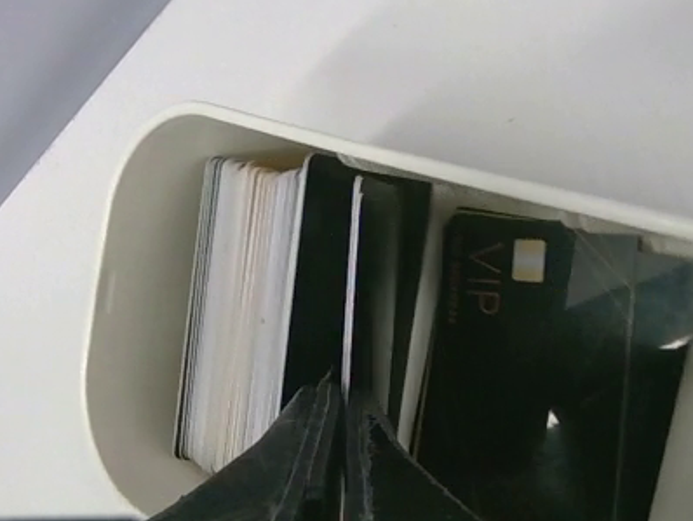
I need to know which is nearer the camera, point <4, 237> or point <159, 459>. Reply in plain English. It's point <159, 459>.
Report the depth value at point <28, 211>. Reply in plain English. I'd say 38.4 cm.
Is point <507, 471> farther from the camera than point <33, 230>, or is it the other way around? Reply in plain English. Probably point <33, 230>.
the depth at point <326, 323>? Reply in plain English. Its depth is about 14.5 cm.
Point <147, 375> — depth? Reply in plain English. Around 17.4 cm.
Kindly provide the distance between point <4, 237> and point <28, 211>. Reply in plain English. Roughly 3.4 cm in a straight line.
Q: distance between point <507, 471> and point <33, 230>? Reply in plain English. It comes to 31.0 cm.
What is the Euclidean distance between point <147, 375> and point <326, 323>? Reply in plain English. 5.8 cm
